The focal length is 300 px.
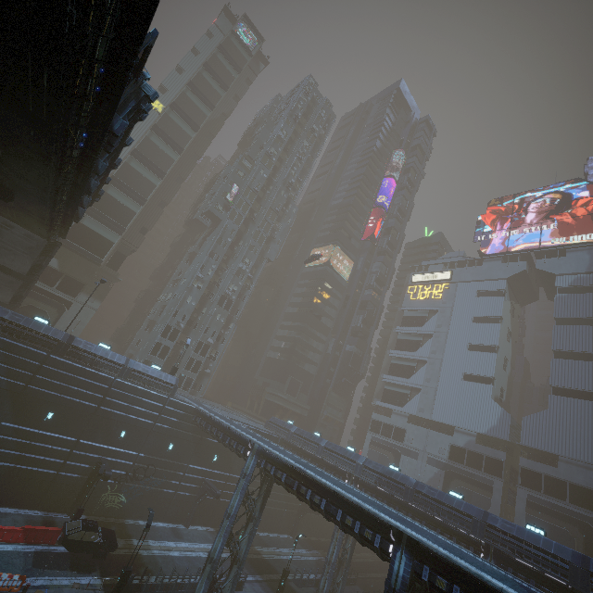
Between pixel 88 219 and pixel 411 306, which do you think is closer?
pixel 88 219

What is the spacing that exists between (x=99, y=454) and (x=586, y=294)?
7180 centimetres

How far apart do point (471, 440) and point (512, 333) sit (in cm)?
2526

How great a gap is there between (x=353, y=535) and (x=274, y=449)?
9.27 meters

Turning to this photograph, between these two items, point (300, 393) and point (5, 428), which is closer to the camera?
point (5, 428)

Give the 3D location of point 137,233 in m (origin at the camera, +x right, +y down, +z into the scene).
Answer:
(-26.56, -10.45, 49.56)

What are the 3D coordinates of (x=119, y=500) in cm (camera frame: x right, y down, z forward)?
(-1786, 2056, 2984)

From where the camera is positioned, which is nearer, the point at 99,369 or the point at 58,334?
the point at 58,334

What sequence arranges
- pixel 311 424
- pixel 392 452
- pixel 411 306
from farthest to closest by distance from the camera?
pixel 411 306 → pixel 311 424 → pixel 392 452

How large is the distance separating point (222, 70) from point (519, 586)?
252 feet

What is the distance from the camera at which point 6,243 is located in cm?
2567

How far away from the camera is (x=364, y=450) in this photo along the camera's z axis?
60406 millimetres

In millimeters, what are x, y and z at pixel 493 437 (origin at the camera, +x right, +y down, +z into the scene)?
(31667, 22726, 47688)

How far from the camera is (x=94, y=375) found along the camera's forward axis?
28734mm

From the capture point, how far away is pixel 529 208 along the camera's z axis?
63.4 m

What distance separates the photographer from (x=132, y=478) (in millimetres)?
30547

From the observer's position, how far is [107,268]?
46594mm

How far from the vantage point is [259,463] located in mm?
24234

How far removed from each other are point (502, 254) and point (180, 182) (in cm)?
6619

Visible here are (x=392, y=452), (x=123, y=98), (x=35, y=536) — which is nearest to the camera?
(x=123, y=98)

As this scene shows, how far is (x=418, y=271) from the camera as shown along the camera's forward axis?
3049 inches

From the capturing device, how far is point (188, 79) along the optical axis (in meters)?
56.4

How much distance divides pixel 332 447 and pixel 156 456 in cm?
2039
